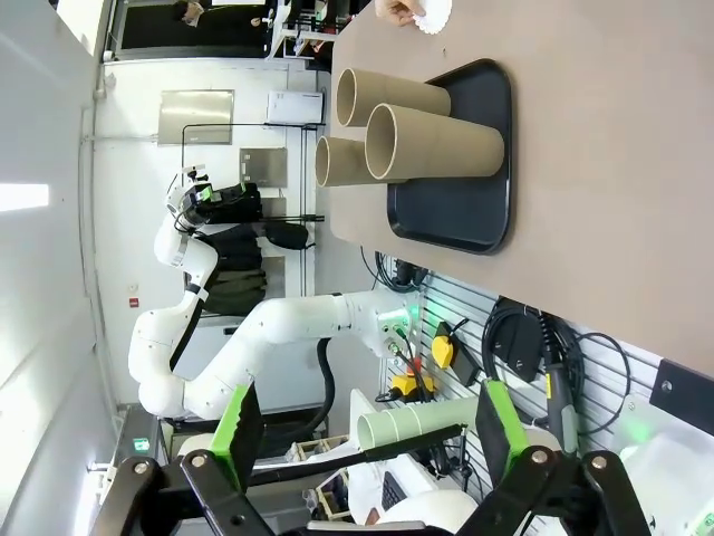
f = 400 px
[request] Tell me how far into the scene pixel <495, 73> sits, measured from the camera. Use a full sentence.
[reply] The estimated depth of pixel <495, 73> from the camera is 18.0 inches.
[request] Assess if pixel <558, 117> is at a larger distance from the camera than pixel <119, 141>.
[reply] No
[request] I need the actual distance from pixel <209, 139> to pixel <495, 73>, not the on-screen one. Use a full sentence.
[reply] In the real scene, pixel <209, 139> and pixel <495, 73> are separated by 157.2 inches, point to point.
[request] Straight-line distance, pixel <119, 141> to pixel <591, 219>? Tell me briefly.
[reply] Pixel <119, 141> and pixel <591, 219> sit about 171.6 inches from each other.
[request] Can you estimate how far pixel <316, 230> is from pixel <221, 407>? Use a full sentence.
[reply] A straight line from pixel <221, 407> to pixel <316, 230> would be 144.2 inches long.
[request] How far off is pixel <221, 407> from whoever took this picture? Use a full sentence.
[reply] From where the picture was taken, pixel <221, 407> is about 34.3 inches away.
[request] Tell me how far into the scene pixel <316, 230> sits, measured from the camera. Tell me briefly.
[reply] The camera's distance to pixel <316, 230> comes out to 174.4 inches.
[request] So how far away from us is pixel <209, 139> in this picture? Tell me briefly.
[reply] In camera coordinates, pixel <209, 139> has a depth of 151.4 inches.
